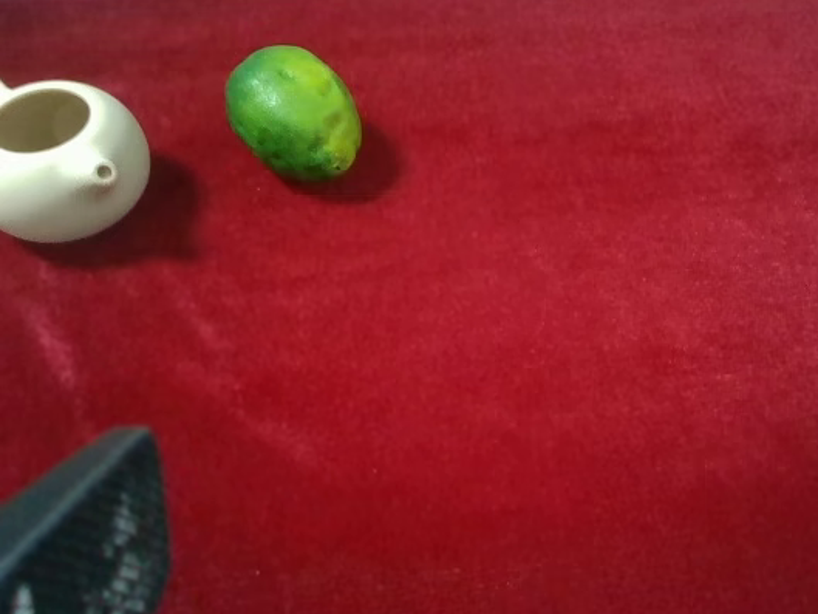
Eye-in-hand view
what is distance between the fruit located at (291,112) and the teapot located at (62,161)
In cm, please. Straight line: 11.1 cm.
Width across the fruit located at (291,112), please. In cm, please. Close to 8.0 cm.
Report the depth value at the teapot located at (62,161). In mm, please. 451 mm, roughly.
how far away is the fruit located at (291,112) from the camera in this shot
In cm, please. 49.1 cm.
